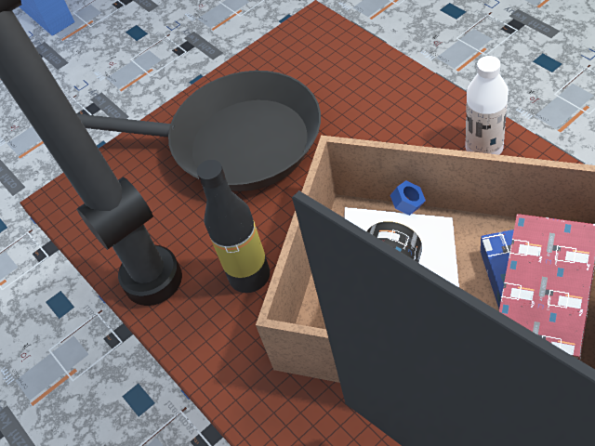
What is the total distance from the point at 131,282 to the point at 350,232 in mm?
600

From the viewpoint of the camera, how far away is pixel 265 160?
1225 mm

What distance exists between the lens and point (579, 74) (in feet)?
7.561

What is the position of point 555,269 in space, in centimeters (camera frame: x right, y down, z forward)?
(29.5, 5.4, 89.1)

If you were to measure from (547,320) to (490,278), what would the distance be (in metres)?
0.159

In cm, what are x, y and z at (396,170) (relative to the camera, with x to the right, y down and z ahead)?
(13.6, -7.2, 108.1)

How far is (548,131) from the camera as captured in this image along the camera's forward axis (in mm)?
2196

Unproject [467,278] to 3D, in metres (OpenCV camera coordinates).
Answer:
(0.227, 0.074, 1.047)

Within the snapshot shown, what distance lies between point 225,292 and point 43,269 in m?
1.238

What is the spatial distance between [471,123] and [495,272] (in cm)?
23.7

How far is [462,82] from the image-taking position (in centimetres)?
235.9

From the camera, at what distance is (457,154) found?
40.30 inches

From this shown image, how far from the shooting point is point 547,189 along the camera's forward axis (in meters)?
1.025

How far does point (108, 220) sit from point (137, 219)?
3.6 cm

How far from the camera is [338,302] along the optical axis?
0.669 meters

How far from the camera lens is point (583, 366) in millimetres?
469

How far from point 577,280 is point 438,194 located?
27.0cm

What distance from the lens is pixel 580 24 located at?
242.8cm
